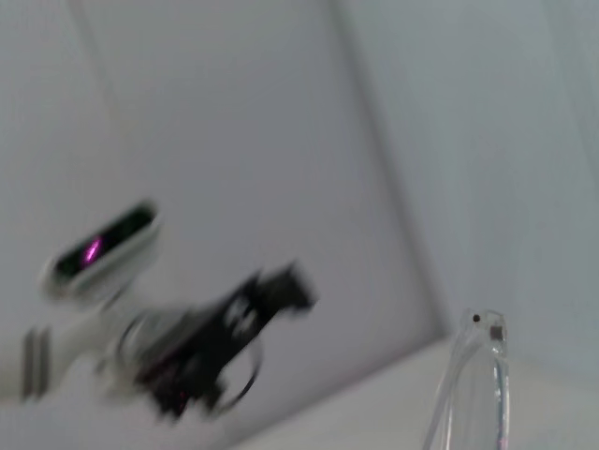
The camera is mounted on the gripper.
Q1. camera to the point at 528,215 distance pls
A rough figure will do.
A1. about 63 cm

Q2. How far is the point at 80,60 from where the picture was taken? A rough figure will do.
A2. about 76 cm

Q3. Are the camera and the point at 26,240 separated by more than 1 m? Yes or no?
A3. no

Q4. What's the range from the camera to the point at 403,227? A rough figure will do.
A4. about 91 cm

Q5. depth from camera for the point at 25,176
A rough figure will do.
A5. about 75 cm

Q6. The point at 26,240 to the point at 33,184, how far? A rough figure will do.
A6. about 7 cm

